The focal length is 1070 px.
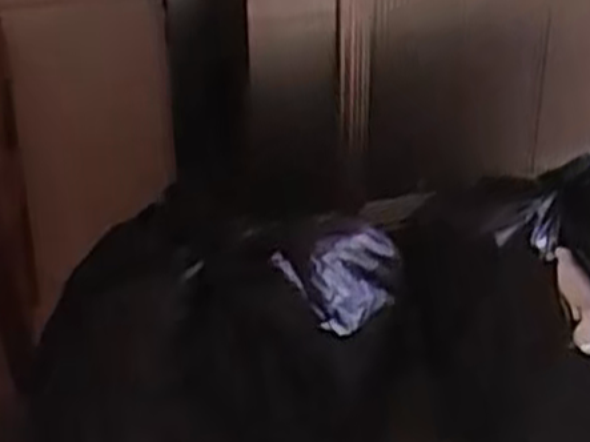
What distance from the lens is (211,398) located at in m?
1.02

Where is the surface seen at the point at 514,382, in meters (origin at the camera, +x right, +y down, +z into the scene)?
(0.213, 0.158, 1.047)

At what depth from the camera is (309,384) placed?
3.309 ft

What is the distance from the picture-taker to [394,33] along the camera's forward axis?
1343 millimetres

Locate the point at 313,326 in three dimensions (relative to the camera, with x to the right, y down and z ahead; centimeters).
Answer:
(1.7, 9.7, 98.0)

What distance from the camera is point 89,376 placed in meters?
1.03

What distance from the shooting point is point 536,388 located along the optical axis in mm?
1048

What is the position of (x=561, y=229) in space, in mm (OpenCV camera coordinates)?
(270, 9, 1097)

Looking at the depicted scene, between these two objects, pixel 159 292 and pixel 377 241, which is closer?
pixel 159 292

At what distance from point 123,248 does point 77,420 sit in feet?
0.65

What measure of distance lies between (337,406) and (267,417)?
0.07 m

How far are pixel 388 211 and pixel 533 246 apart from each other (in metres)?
0.34

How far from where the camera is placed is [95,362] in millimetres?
1018

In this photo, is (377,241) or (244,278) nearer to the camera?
(244,278)

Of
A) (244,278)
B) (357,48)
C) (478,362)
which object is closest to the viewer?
(244,278)

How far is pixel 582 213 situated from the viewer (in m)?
1.11

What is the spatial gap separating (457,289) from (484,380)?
0.302ft

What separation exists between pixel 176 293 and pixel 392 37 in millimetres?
535

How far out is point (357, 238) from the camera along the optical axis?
41.96 inches

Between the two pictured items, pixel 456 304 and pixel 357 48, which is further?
pixel 357 48

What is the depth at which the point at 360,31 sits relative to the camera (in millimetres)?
1320

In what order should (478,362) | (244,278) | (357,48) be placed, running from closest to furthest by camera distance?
(244,278) → (478,362) → (357,48)

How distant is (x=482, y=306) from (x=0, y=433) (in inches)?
19.55
